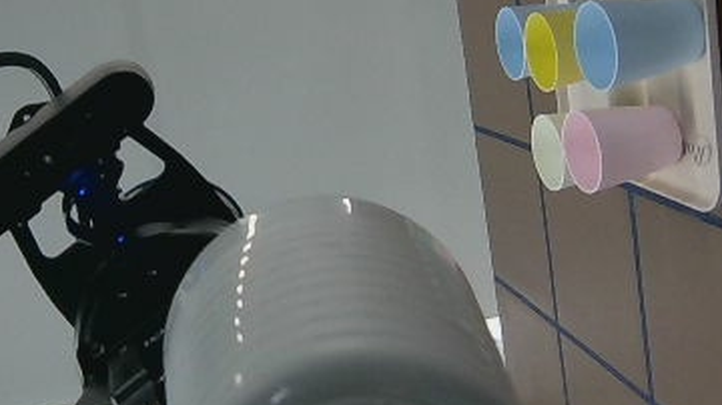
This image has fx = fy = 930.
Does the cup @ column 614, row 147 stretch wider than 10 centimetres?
No.
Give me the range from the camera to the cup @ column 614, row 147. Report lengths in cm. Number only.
81.3
